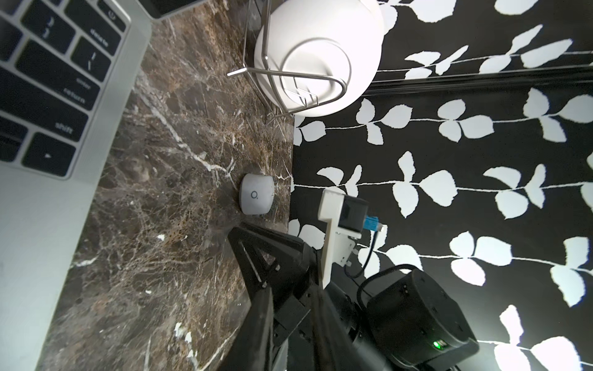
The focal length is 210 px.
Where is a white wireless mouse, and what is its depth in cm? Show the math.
Position in the image: (256, 192)
Edges: (254, 214), (259, 175)
Size in the image = sqrt((259 - 254)^2 + (214 - 175)^2) = 39 px
Actual size: about 5.9 cm
Depth = focal length * actual size / size in the image = 210 * 5.9 / 39 = 31.8 cm
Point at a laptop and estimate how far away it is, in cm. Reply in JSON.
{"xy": [73, 45], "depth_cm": 11.1}
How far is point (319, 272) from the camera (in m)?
0.20
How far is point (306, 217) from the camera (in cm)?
72.1
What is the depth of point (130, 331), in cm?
15.5
